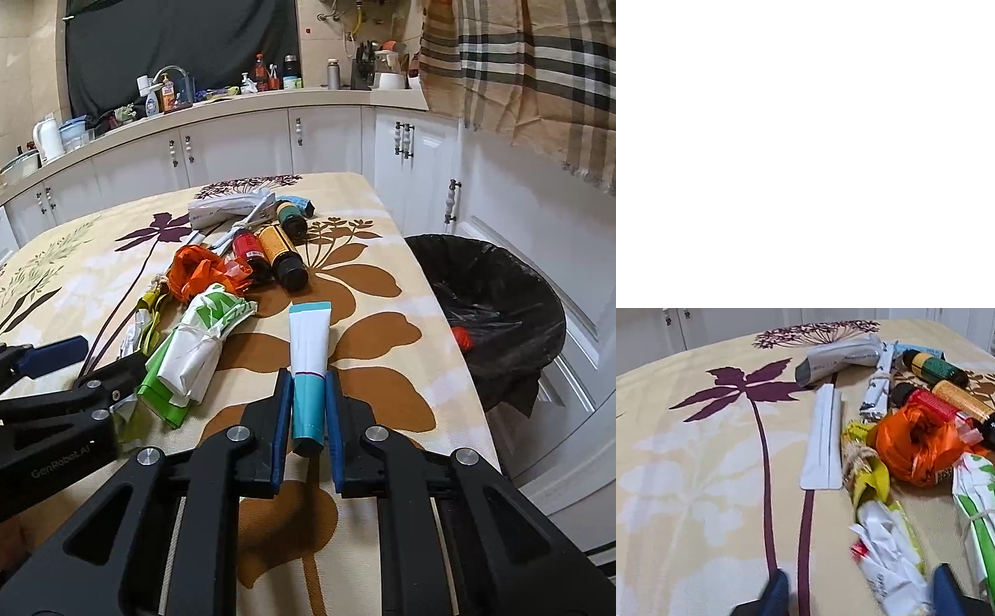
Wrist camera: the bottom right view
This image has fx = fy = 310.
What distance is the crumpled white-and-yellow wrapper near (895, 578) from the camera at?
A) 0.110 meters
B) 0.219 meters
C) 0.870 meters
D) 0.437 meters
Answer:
A
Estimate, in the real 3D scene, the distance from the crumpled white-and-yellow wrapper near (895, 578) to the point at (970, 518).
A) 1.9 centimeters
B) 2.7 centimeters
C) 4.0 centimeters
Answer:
C
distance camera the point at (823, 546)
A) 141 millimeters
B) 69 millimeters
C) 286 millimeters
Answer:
A
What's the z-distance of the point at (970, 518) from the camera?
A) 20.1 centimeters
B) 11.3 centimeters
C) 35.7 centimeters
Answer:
B
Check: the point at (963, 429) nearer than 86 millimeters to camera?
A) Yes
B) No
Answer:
B
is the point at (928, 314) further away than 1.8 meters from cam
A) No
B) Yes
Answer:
A
